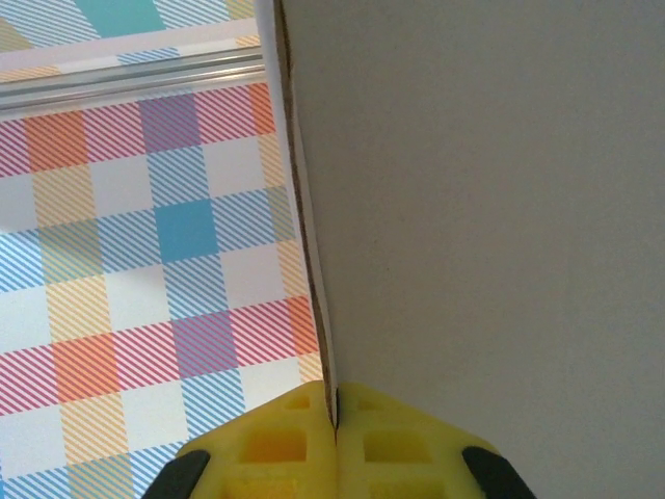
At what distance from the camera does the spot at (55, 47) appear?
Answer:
55.5 cm
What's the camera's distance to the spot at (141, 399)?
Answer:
59.3 cm
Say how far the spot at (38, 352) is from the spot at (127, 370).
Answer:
13.1 cm
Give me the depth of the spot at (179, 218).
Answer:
62.5 cm
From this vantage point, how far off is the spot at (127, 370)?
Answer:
59.6 cm
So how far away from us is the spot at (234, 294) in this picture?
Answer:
61.8 cm
